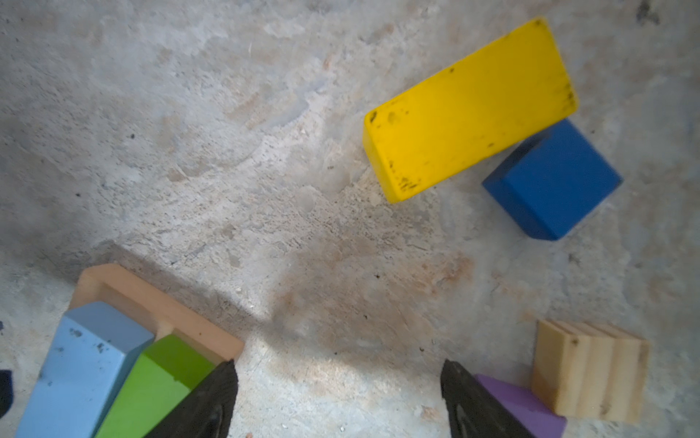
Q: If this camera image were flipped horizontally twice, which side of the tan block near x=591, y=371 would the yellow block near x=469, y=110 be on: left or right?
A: Left
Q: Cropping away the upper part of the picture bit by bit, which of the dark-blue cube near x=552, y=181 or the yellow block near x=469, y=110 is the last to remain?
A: The dark-blue cube
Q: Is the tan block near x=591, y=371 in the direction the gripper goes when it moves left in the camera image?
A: No
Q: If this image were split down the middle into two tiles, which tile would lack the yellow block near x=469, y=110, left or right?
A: Left
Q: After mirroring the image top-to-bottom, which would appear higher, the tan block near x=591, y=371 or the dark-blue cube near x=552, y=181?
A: The tan block
